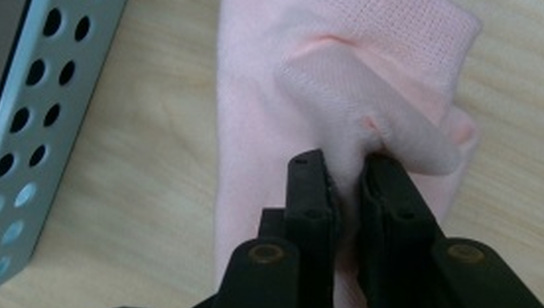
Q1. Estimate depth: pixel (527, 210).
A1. I'd estimate 15.0 cm.

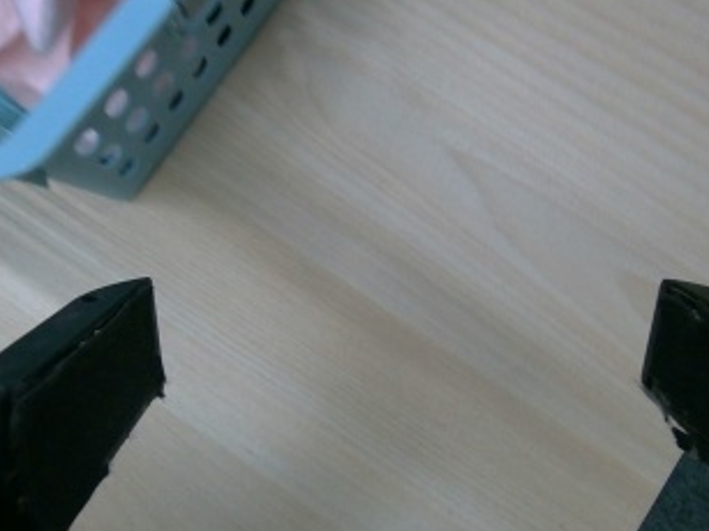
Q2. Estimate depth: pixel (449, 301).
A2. I'd estimate 20.3 cm.

